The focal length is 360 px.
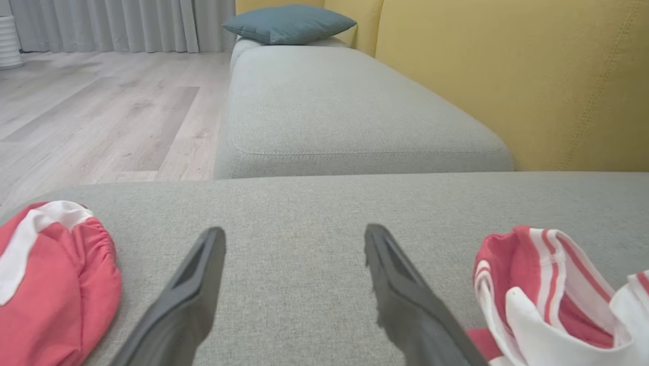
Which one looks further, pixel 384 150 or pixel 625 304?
pixel 384 150

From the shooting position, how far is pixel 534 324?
17.6 centimetres

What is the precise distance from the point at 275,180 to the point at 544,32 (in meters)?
0.595

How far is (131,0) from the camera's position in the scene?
3159 millimetres

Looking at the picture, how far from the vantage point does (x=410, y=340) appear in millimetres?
76

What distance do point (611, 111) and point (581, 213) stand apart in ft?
1.102

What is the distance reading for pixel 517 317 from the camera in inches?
7.23

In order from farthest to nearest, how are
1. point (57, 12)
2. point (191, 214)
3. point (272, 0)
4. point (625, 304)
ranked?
point (57, 12) > point (272, 0) > point (191, 214) > point (625, 304)

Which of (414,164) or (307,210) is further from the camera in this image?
(414,164)

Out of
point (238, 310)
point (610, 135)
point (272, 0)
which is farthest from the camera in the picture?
point (272, 0)

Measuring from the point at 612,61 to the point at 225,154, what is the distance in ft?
2.119

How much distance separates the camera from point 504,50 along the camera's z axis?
0.799m

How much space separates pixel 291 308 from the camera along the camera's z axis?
0.245 meters

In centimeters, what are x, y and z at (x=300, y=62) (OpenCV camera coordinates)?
(-7.9, -38.8, 116.5)

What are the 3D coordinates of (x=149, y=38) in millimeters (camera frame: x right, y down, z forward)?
(-1678, -1382, 3319)

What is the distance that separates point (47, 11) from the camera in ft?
10.019

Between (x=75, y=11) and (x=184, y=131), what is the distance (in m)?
2.625

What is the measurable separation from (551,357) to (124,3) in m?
3.959

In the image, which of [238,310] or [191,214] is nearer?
[238,310]

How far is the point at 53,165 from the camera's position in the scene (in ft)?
3.934

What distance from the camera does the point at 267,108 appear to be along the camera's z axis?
73.0cm

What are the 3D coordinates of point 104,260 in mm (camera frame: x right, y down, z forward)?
(-163, 57, 244)

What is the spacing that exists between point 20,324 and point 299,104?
2.059ft
